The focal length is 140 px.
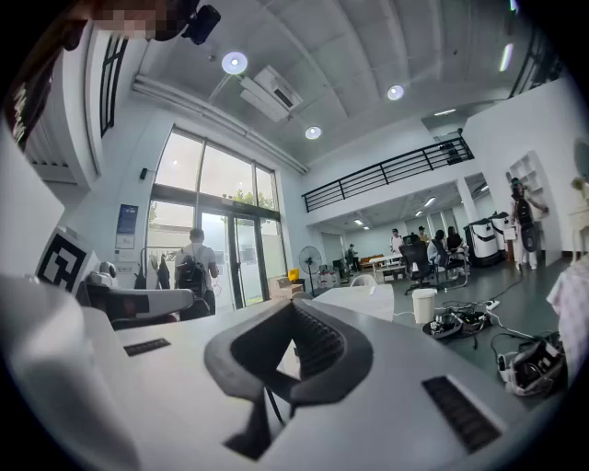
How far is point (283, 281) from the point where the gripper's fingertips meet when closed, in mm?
3422

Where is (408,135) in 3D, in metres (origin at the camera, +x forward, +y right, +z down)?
(3.072, 3.511, -3.024)

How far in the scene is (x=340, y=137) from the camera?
173.70 inches

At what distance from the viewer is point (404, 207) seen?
4.366 m

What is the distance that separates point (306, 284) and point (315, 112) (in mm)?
5576

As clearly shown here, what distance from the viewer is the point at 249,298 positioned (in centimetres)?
291.6

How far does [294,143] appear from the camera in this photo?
16.260 ft

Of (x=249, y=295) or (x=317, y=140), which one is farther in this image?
(x=317, y=140)

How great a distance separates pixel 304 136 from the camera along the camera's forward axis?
4697 millimetres

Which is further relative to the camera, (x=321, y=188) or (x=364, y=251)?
(x=364, y=251)

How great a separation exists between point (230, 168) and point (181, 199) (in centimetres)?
166.4

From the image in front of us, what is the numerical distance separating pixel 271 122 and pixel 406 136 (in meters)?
4.392

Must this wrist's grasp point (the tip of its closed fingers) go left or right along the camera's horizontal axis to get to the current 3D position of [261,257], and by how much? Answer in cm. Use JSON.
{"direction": "left", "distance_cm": 87.1}

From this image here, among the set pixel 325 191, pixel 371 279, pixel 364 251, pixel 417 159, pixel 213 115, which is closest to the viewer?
pixel 371 279

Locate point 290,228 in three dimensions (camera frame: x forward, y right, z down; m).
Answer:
(4.376, -0.170, -0.119)

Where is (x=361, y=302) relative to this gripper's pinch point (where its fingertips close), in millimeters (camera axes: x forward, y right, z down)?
(730, 455, 426)

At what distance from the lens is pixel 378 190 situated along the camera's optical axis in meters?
3.668

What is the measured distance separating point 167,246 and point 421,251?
4.400 meters

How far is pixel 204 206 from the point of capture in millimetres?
2604

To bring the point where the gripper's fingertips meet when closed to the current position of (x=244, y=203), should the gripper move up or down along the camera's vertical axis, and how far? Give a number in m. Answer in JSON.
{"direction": "up", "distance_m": 0.784}

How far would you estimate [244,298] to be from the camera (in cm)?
281.4

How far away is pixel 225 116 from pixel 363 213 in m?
5.260

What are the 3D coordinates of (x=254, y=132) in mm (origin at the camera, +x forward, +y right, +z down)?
(3274, -1143, -2761)

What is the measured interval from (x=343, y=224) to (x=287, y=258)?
9.719ft

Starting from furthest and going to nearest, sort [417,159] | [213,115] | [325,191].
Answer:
1. [325,191]
2. [417,159]
3. [213,115]

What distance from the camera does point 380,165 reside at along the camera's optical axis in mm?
3656

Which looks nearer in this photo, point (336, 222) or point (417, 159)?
point (417, 159)
